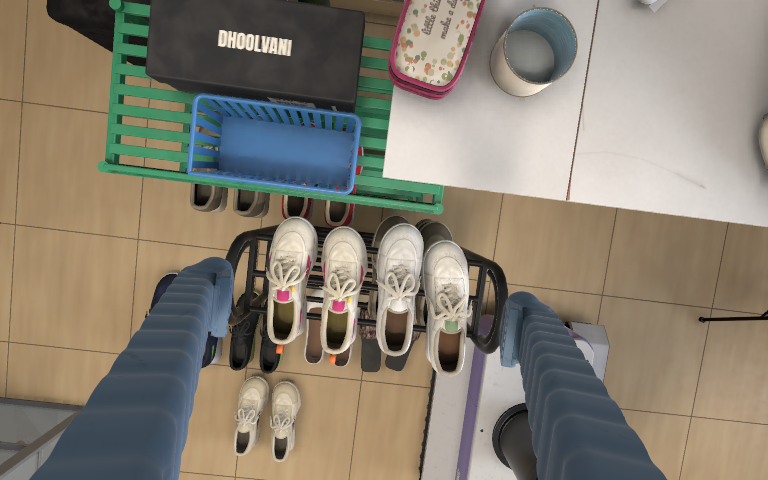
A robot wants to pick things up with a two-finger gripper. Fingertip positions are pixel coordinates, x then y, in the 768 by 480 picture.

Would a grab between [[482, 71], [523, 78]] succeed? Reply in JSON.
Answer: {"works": false, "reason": "slips"}

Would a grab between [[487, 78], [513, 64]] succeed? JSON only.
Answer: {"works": true}

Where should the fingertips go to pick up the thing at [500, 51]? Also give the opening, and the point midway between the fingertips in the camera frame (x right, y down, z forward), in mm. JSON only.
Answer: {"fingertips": [[492, 90], [519, 68]], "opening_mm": 42, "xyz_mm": [147, -193, 504]}

